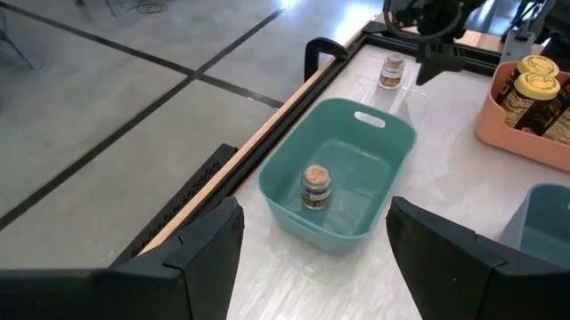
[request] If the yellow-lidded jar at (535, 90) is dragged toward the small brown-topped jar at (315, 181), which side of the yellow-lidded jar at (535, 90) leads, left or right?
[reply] left
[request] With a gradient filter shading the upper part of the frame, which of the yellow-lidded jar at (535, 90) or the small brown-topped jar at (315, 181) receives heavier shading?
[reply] the yellow-lidded jar
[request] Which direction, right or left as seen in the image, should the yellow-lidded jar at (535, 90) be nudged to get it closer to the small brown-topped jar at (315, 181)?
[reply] left
